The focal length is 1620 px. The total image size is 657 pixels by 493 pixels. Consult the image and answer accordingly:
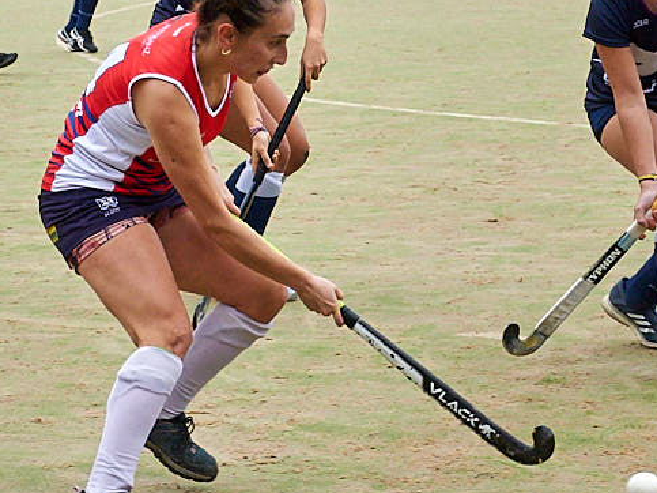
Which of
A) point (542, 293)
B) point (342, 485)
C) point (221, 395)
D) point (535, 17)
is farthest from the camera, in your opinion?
point (535, 17)

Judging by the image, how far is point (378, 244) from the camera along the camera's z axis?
7375 mm

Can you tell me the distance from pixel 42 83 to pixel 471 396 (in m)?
7.91

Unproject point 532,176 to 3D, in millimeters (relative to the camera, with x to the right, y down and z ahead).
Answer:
(1093, -376, 8705)

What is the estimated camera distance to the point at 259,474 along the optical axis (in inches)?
185

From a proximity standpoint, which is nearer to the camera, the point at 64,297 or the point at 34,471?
the point at 34,471

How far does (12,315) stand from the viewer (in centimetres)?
634

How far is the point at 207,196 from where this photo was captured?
4.10m

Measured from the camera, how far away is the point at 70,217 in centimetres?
437

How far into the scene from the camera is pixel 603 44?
214 inches

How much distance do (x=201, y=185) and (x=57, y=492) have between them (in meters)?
1.06

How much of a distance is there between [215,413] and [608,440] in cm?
125

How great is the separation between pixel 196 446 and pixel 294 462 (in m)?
0.32

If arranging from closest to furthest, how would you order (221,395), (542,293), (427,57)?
(221,395) → (542,293) → (427,57)

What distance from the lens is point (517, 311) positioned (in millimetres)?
6274

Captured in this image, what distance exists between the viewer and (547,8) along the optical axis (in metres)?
17.0

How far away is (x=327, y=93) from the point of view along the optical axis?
11781mm

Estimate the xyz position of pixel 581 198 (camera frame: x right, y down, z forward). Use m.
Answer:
(1.27, -0.24, 8.17)

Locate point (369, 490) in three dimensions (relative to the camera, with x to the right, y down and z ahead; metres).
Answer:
(0.11, 0.68, 4.54)

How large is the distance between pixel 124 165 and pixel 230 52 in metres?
0.47

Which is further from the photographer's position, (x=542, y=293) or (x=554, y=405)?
(x=542, y=293)

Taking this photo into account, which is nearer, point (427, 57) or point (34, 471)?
point (34, 471)

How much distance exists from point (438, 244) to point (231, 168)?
2139mm
